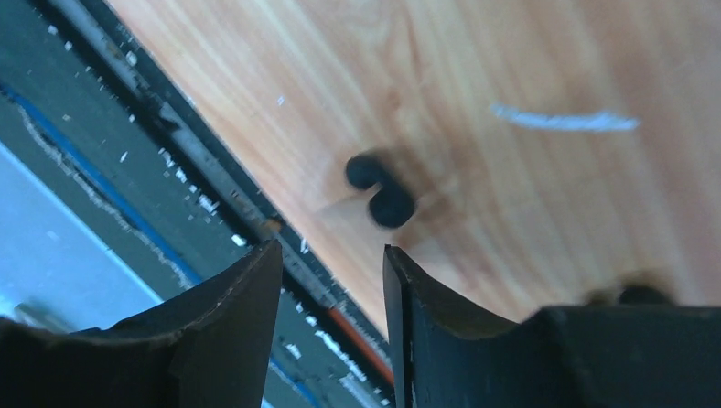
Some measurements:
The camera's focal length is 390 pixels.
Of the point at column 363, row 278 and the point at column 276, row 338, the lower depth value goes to the point at column 363, row 278.
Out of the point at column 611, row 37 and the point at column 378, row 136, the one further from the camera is the point at column 378, row 136.
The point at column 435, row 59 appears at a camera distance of 10.7 cm.
